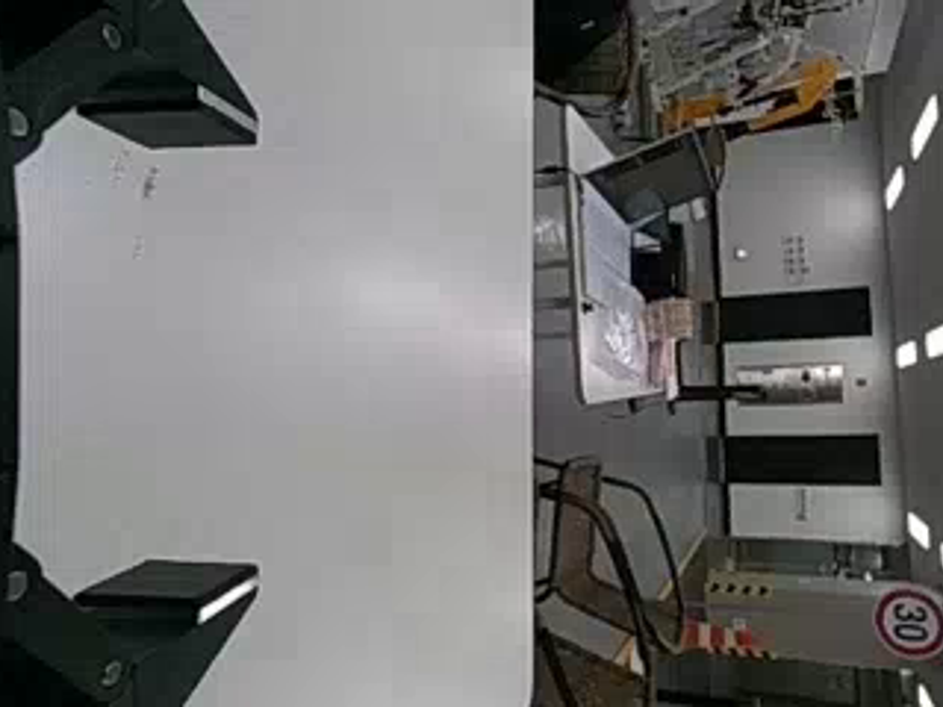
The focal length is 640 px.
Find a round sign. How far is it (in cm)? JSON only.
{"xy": [912, 617], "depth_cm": 415.0}
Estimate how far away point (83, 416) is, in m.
0.255
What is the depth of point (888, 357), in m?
8.597
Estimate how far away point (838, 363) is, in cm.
874.8
